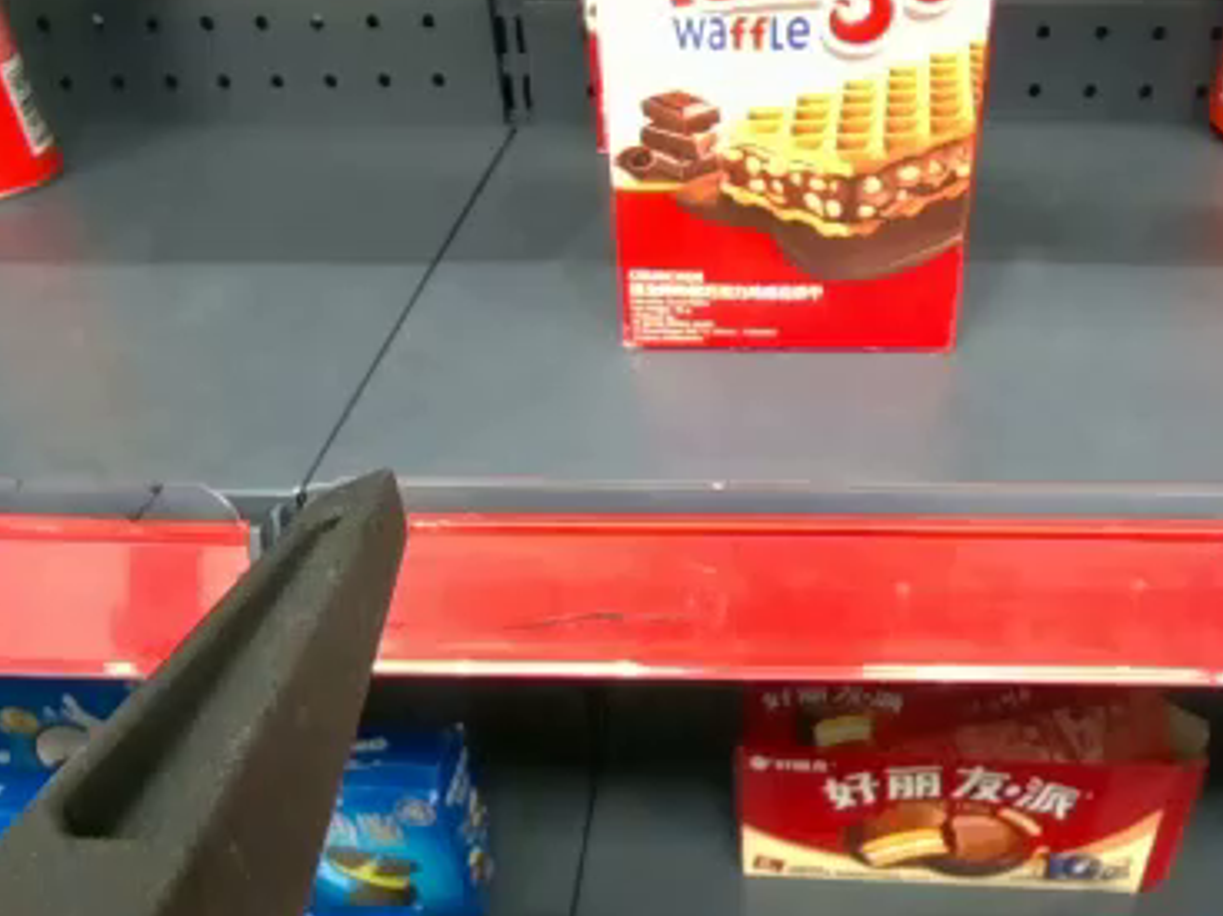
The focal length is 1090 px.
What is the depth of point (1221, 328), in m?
0.332
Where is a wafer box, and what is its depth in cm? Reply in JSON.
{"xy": [791, 131], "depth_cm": 28.3}
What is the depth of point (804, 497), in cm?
26.5
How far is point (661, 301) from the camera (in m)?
0.313
